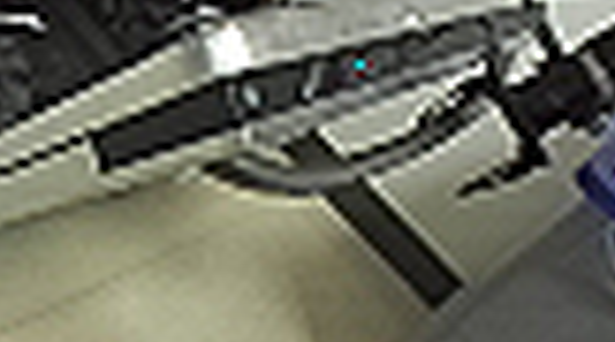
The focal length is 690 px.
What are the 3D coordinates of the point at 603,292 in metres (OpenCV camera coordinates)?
(0.390, 0.166, 0.992)

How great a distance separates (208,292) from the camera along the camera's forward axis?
1.354m

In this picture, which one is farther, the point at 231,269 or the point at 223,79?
the point at 231,269

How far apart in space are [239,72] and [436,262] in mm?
1265

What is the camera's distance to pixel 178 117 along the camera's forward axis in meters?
0.528

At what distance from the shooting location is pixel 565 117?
2.396 feet

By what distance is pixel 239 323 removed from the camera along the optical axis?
134.4 cm

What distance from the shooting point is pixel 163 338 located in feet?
3.974

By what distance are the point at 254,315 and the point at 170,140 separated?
89.1 cm

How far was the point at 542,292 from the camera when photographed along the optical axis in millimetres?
1029

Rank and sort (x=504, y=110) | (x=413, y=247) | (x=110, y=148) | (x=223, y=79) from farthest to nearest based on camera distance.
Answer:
(x=413, y=247)
(x=504, y=110)
(x=110, y=148)
(x=223, y=79)

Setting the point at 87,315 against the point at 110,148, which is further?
the point at 87,315

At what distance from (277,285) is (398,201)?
1.294ft

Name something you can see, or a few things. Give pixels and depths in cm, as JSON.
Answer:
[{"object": "door", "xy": [315, 72], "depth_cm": 56.6}]

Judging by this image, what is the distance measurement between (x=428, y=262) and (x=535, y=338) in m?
0.639

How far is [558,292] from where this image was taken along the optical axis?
3.333 feet

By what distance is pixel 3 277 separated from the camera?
1106 mm

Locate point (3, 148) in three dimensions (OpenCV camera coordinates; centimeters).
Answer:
(-33.4, -2.7, 72.3)
